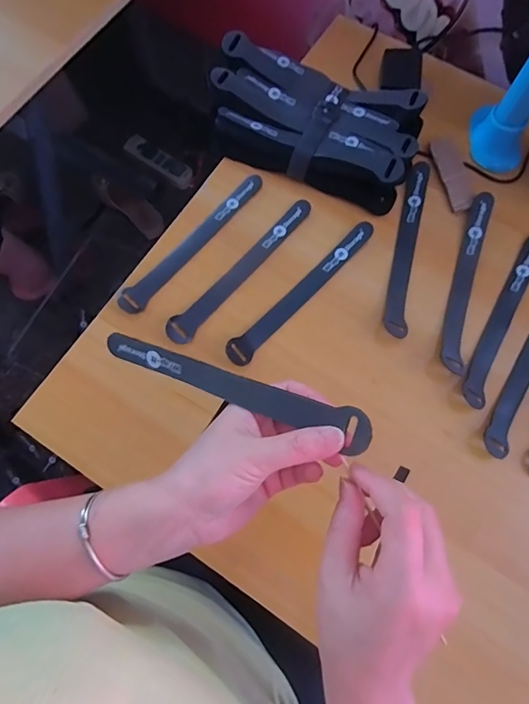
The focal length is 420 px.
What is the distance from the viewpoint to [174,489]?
9.60 inches

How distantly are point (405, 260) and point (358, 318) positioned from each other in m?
0.08

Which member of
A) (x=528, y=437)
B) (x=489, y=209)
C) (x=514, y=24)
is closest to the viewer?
(x=528, y=437)

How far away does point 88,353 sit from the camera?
0.40m

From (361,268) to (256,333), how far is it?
5.09 inches

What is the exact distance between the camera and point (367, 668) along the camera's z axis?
0.21 metres

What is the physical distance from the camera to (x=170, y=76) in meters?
1.03

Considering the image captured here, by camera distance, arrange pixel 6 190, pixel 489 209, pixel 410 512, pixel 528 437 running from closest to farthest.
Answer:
pixel 410 512 → pixel 528 437 → pixel 489 209 → pixel 6 190

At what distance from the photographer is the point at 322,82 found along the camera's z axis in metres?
0.46

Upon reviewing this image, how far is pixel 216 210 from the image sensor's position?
0.44 meters

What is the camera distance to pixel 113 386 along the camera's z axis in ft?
1.30

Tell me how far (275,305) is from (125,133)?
899 millimetres

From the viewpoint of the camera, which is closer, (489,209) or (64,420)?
(64,420)

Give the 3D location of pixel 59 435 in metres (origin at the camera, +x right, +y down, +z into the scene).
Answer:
(-0.187, 0.076, 0.381)

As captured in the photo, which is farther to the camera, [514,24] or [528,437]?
[514,24]

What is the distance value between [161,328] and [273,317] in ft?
0.35

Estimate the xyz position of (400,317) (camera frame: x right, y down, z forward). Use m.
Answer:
(0.130, -0.033, 0.400)

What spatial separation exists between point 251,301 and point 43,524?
9.84 inches

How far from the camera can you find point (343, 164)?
1.378 feet

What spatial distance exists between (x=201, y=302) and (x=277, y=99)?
0.788 ft

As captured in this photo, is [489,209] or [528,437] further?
[489,209]

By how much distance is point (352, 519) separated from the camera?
237 millimetres

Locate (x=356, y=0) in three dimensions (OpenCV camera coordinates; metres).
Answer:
(0.124, -0.475, 0.564)
